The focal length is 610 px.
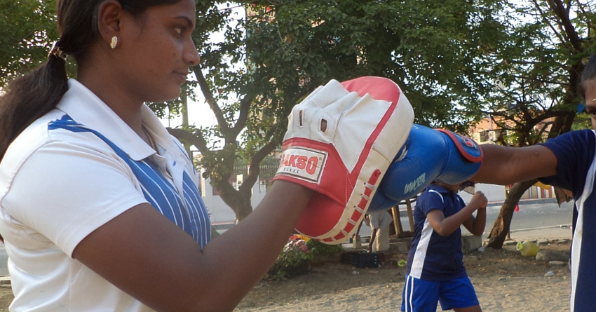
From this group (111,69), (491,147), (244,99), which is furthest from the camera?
(244,99)

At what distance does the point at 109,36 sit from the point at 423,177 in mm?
702

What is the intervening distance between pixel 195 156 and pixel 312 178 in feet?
28.1

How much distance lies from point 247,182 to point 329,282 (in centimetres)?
205

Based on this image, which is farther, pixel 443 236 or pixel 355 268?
pixel 355 268

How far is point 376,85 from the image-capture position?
1.31 metres

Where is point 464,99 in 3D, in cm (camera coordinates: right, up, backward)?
(229, 78, -835)

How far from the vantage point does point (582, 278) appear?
1684 mm

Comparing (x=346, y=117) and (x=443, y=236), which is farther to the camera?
(x=443, y=236)

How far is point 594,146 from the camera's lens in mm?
1758

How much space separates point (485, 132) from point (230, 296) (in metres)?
11.3

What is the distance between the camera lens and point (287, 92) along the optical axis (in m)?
7.94

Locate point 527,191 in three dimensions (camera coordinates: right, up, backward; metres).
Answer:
(13.93, -2.17, -36.48)

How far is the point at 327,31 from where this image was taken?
7291 millimetres

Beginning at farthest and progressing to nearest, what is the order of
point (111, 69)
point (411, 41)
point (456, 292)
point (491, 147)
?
point (411, 41), point (456, 292), point (491, 147), point (111, 69)

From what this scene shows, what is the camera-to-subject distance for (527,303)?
645 centimetres

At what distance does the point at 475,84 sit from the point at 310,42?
2.99 metres

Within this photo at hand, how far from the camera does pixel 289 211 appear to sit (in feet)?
3.55

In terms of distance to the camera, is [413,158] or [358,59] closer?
[413,158]

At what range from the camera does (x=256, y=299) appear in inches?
301

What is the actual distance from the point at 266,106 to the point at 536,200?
27023mm

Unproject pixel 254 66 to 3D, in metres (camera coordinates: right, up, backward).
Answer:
(-0.55, 1.14, -7.89)

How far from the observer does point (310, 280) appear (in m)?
8.52
